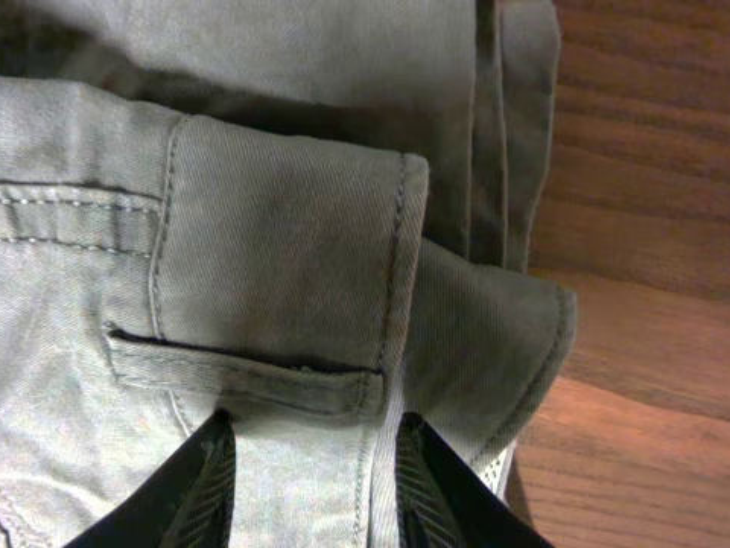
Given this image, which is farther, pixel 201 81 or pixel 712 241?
pixel 712 241

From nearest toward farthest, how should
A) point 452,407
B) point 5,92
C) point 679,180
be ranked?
point 5,92 < point 452,407 < point 679,180

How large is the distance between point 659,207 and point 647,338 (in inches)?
1.30

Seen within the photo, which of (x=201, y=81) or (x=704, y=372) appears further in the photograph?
(x=704, y=372)

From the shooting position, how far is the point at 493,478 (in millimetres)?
120

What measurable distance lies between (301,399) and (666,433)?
0.341ft

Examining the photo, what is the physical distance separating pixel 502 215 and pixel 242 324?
2.38 inches

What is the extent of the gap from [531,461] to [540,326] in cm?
6.1

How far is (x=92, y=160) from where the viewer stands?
0.076 m

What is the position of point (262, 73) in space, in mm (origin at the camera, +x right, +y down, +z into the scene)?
(-20, -38, 92)

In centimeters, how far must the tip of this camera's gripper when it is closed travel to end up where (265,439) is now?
1.3

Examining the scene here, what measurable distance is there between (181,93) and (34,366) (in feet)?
0.196

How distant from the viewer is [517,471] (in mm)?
140

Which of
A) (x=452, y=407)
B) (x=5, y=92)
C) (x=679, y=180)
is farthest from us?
(x=679, y=180)

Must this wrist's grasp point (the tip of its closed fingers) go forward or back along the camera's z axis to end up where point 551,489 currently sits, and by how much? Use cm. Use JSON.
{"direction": "forward", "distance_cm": 4.7}

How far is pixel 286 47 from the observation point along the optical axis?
90mm

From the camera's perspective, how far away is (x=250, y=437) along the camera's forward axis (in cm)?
10.0

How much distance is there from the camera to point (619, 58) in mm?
115

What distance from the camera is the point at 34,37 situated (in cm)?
9.3

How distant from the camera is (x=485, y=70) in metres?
0.100

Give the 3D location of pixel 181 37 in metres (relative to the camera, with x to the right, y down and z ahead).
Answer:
(-0.035, -0.045, 0.090)

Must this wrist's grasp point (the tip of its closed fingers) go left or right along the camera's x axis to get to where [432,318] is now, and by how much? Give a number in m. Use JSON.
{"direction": "right", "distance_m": 0.022}

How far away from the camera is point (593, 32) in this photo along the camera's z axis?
0.114 meters

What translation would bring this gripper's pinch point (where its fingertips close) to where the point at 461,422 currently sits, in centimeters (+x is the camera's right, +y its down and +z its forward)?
(2.9, -0.5, 0.6)

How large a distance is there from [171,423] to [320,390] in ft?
0.108

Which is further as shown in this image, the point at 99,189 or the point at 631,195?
the point at 631,195

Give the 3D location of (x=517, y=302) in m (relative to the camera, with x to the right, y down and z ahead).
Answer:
(0.029, 0.005, 0.097)
